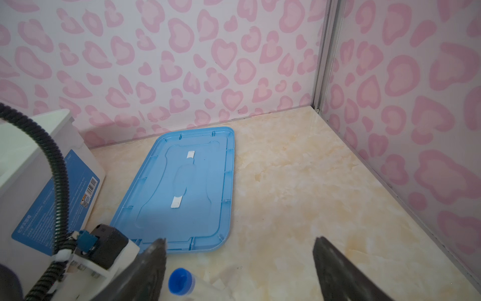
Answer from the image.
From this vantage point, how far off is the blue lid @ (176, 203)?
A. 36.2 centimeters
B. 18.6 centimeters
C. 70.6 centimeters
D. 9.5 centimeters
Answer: A
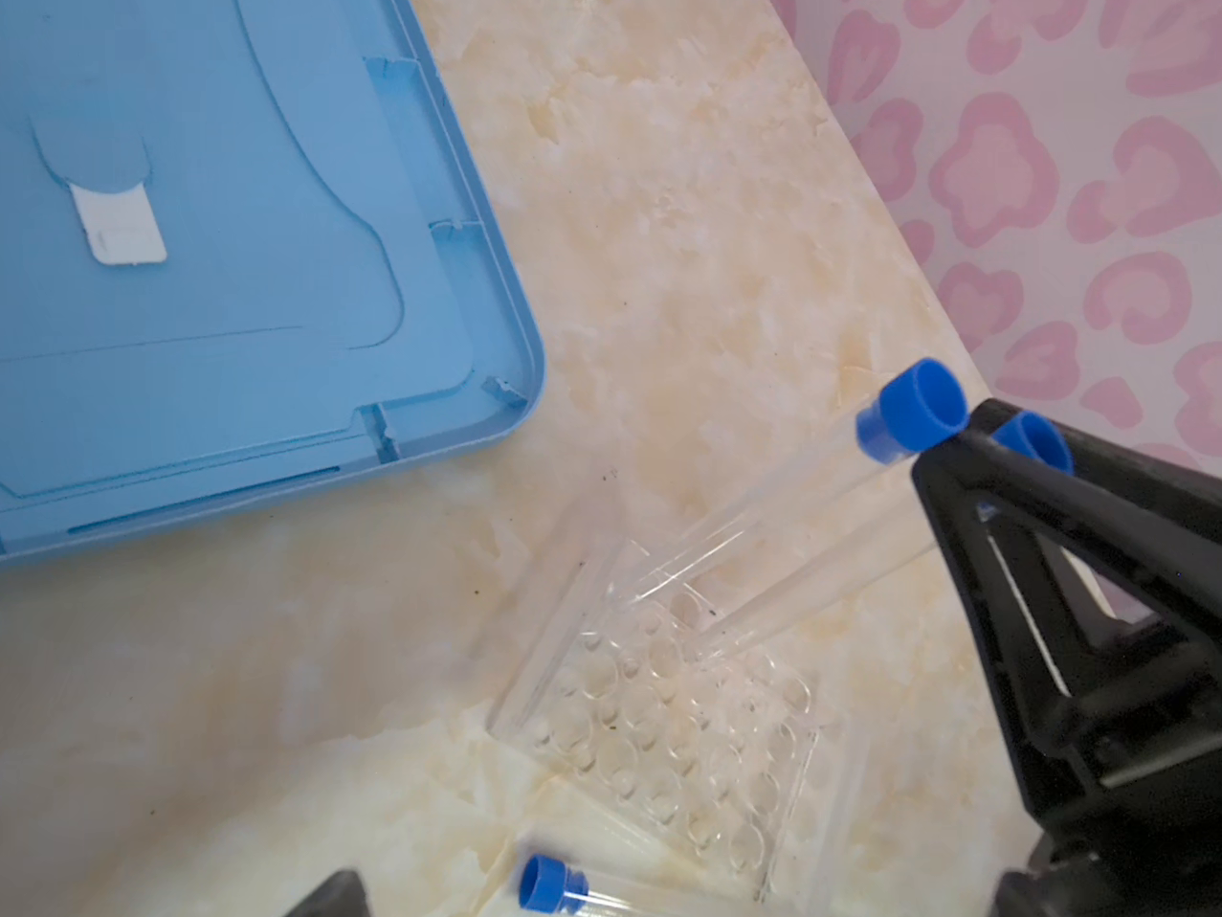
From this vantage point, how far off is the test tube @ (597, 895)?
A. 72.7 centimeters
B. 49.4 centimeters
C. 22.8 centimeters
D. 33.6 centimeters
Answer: C
